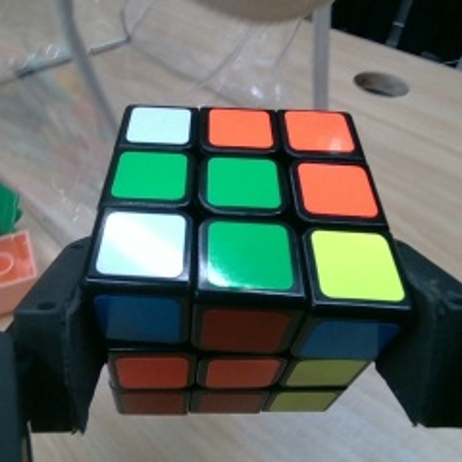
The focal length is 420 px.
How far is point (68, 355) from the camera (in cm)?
6.6
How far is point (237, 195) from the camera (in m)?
0.080
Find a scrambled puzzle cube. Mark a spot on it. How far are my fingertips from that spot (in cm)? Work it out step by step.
Where the fingertips would meet: at (230, 255), depth ≈ 11.2 cm
Scrambled puzzle cube: at (245, 283), depth ≈ 6.8 cm
Ahead = object depth - fingertip depth = 6.8 - 11.2 = -4.4 cm
Right of the fingertips ≈ -0.1 cm
Down from the fingertips ≈ 0.2 cm
Total distance = √(ahead² + right² + down²) = √((-4.4)² + (-0.1)² + 0.2²) = 4.4 cm
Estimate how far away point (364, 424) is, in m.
0.172
